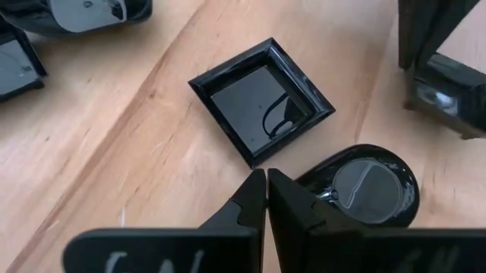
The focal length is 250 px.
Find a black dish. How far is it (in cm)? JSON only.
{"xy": [363, 180], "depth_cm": 14.0}
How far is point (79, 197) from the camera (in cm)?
12.9
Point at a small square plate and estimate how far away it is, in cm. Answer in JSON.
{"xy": [266, 103], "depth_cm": 15.5}
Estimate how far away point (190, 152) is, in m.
0.143
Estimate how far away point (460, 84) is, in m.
0.148
